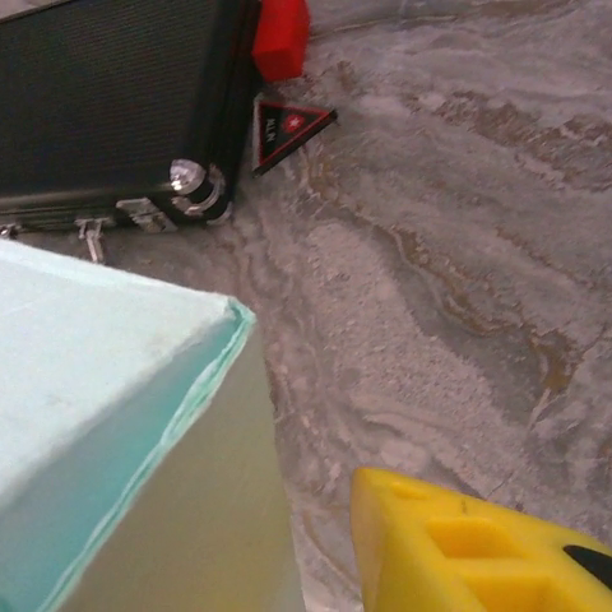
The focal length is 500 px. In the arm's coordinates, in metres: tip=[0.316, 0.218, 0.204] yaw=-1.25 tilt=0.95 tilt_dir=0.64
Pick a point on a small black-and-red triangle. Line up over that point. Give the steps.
Small black-and-red triangle: pixel (286, 126)
Spot straight below the gripper: (403, 520)
Error right in the image ≈ -0.042 m
Error up in the image ≈ 0.260 m
Image right, in the arm's axes = (cos(yaw), sin(yaw)) = (cos(-1.25), sin(-1.25)) = (0.315, -0.949)
Image up, in the arm's axes = (-sin(yaw), cos(yaw)) = (0.949, 0.315)
Move = error right · image right + error up · image up = -0.042 · (0.315, -0.949) + 0.260 · (0.949, 0.315) = (0.234, 0.122) m
Goal = tip + move = (0.316, 0.218) + (0.234, 0.122) = (0.550, 0.340) m
Length of the move = √(0.234² + 0.122²) = 0.264 m
Lined up before the move (within 0.02 m)? 0.264 ≥ 0.02, so no
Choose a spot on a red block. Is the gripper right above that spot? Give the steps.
Red block: pixel (282, 35)
Spot straight below the gripper: (403, 520)
Error right in the image ≈ -0.033 m
Error up in the image ≈ 0.323 m
Image right, in the arm's axes = (cos(yaw), sin(yaw)) = (cos(-1.25), sin(-1.25)) = (0.315, -0.949)
Image up, in the arm's axes = (-sin(yaw), cos(yaw)) = (0.949, 0.315)
Move = error right · image right + error up · image up = -0.033 · (0.315, -0.949) + 0.323 · (0.949, 0.315) = (0.296, 0.133) m
Goal = tip + move = (0.316, 0.218) + (0.296, 0.133) = (0.612, 0.351) m
Length of the move = √(0.296² + 0.133²) = 0.325 m
Lined up (within 0.02 m)? 0.325 ≥ 0.02, so no
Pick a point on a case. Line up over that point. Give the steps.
Case: pixel (92, 114)
Spot straight below the gripper: (403, 520)
Error right in the image ≈ -0.168 m
Error up in the image ≈ 0.270 m
Image right, in the arm's axes = (cos(yaw), sin(yaw)) = (cos(-1.25), sin(-1.25)) = (0.315, -0.949)
Image up, in the arm's axes = (-sin(yaw), cos(yaw)) = (0.949, 0.315)
Move = error right · image right + error up · image up = -0.168 · (0.315, -0.949) + 0.270 · (0.949, 0.315) = (0.203, 0.244) m
Goal = tip + move = (0.316, 0.218) + (0.203, 0.244) = (0.519, 0.462) m
Length of the move = √(0.203² + 0.244²) = 0.317 m
Lined up before the move (within 0.02 m)? 0.317 ≥ 0.02, so no
